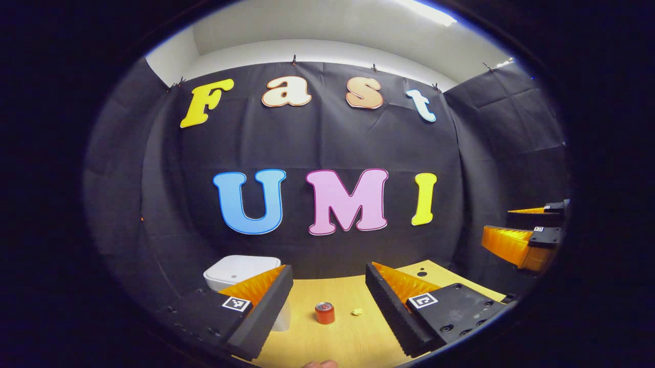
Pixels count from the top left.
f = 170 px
Q: Estimate depth: pixel x=388, y=144. Round it.
A: 0.72 metres.
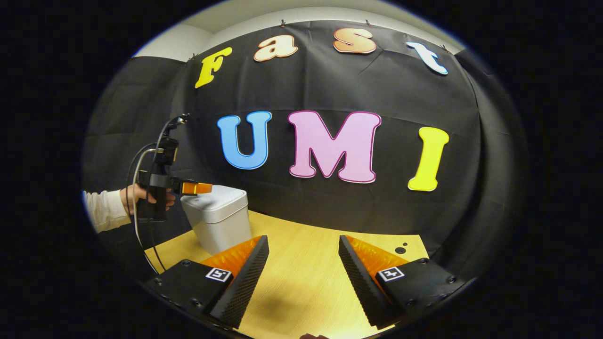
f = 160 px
Q: Estimate depth: pixel x=316, y=228. Round it.
A: 0.73 metres.
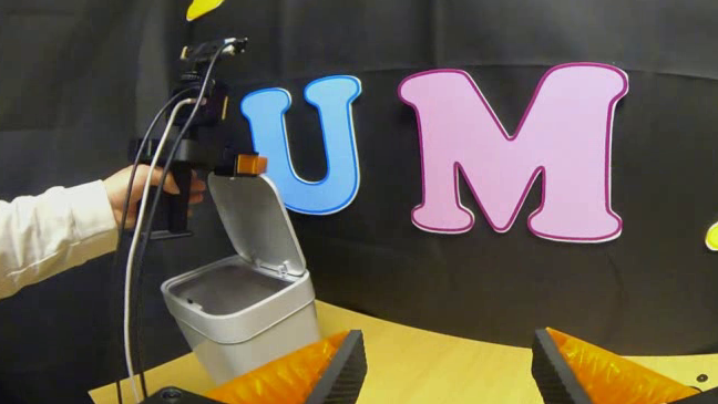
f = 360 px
Q: Estimate depth: pixel x=269, y=63. Round it.
A: 0.74 metres.
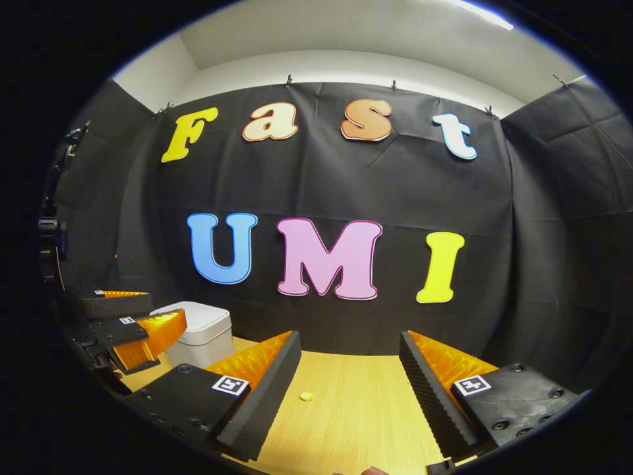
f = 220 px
Q: Estimate depth: pixel x=341, y=400. Round it.
A: 0.45 metres.
